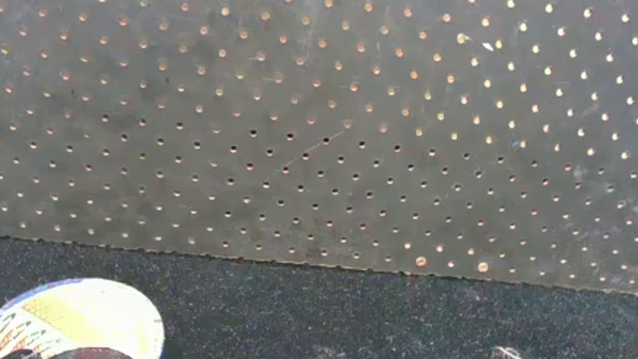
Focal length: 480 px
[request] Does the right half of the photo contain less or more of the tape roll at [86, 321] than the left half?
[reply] less
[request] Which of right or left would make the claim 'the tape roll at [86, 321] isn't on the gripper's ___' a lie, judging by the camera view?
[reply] left
